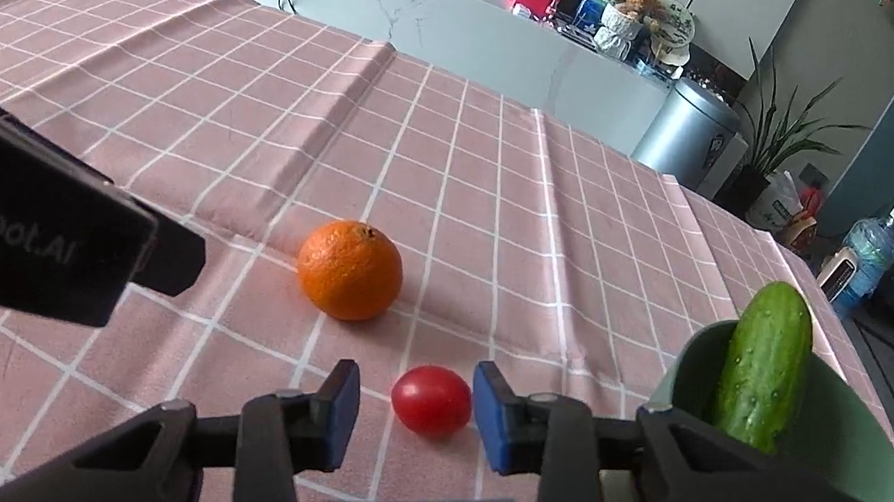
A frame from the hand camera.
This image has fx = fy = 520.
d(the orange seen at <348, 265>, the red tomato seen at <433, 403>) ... 6.4 cm.
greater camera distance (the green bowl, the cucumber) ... The green bowl.
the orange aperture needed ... 4.3 cm.
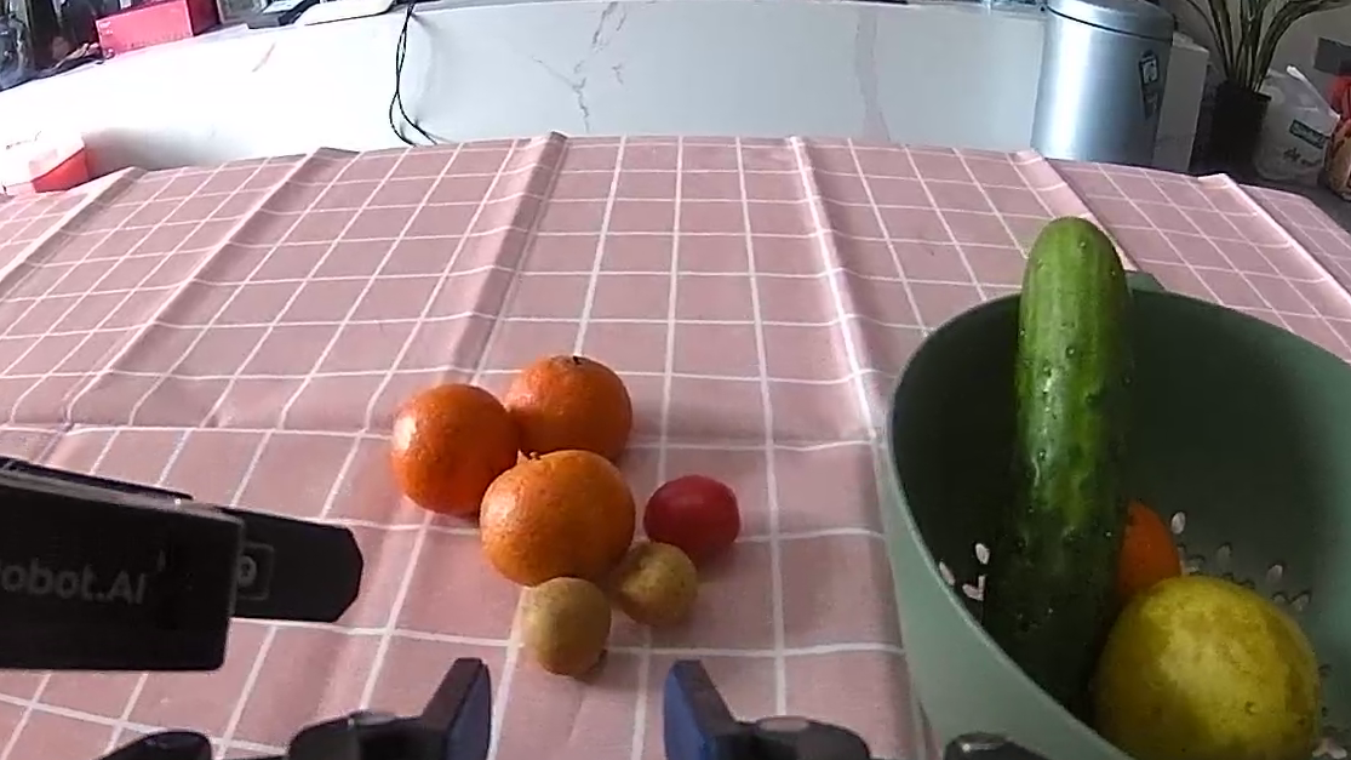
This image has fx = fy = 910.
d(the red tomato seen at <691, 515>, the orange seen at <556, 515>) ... 4.5 cm.
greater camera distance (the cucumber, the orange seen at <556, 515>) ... The orange.
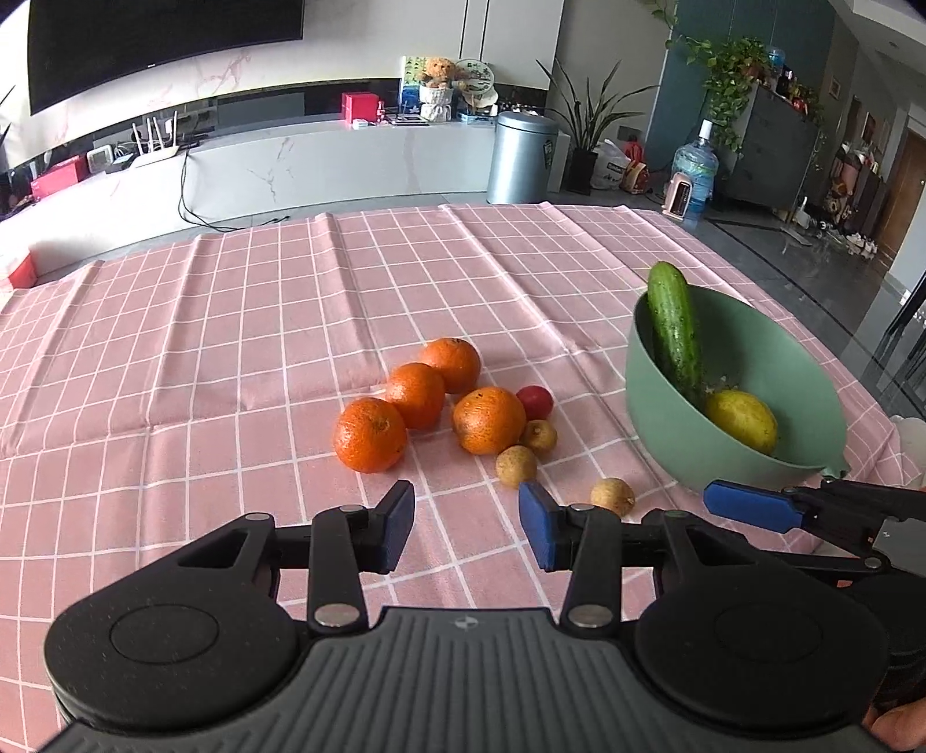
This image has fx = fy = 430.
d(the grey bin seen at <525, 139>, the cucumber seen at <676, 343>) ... 149.3 cm.
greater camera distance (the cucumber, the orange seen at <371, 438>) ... The cucumber.
